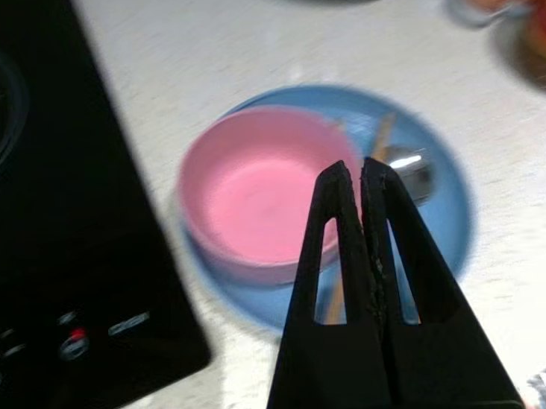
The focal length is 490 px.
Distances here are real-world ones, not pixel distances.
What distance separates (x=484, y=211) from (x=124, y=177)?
265 mm

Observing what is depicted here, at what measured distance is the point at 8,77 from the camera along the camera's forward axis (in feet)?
1.302

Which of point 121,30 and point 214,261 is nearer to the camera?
point 214,261

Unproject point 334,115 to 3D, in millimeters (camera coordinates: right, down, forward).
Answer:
(49, -70, 380)

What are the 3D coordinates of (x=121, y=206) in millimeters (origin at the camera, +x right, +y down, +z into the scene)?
(-103, 1, 345)

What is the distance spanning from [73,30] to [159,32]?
0.071 meters

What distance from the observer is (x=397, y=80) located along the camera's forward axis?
415 millimetres

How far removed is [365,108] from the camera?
0.379 metres

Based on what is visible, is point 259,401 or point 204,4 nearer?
point 259,401

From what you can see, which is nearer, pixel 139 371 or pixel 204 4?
pixel 139 371

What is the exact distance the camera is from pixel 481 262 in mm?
331

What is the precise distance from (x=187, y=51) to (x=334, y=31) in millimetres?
134

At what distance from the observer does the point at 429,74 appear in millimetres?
419

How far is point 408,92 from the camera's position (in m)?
0.408

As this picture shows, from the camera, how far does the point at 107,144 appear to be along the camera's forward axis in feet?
1.214

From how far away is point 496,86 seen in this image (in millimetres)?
411

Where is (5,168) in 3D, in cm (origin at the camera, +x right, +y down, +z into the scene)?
(-18.5, -2.5, 35.7)

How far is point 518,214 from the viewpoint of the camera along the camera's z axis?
34.9 cm

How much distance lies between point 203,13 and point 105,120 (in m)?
0.142

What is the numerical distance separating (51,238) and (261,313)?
5.76 inches

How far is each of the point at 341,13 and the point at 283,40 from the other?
0.069 m
